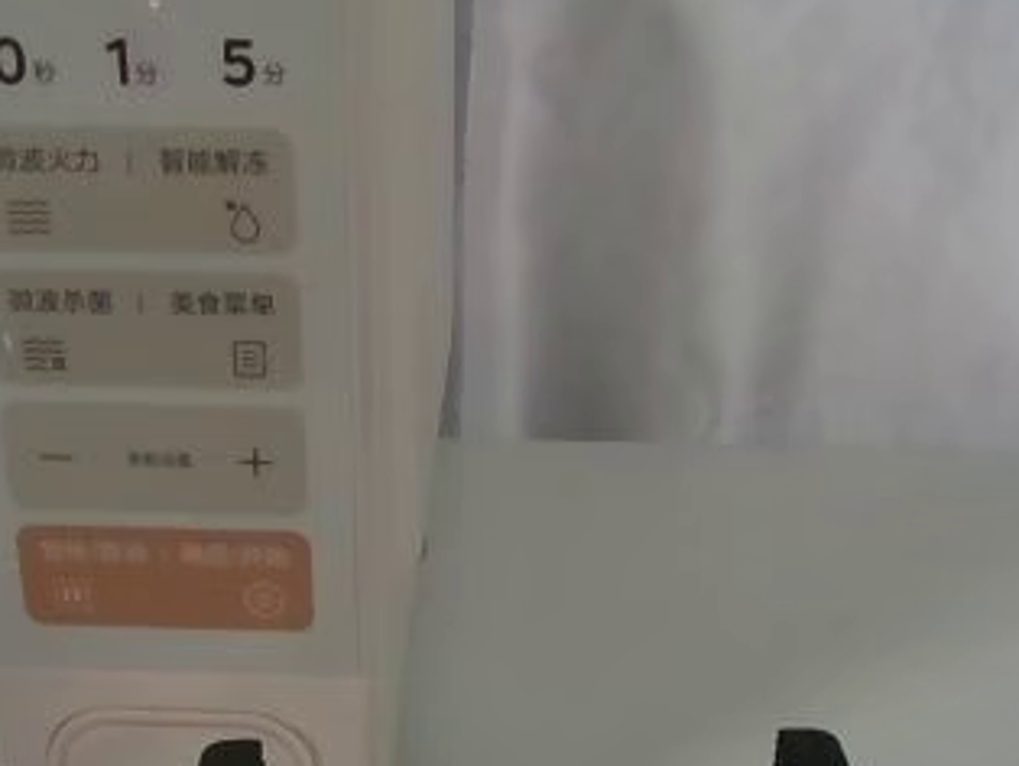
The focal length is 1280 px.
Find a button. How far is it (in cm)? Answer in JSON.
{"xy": [131, 193], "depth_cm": 22.8}
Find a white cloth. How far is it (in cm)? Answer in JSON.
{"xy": [991, 34], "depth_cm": 54.0}
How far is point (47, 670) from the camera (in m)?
0.266
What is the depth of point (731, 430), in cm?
61.0
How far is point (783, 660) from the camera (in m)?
0.385
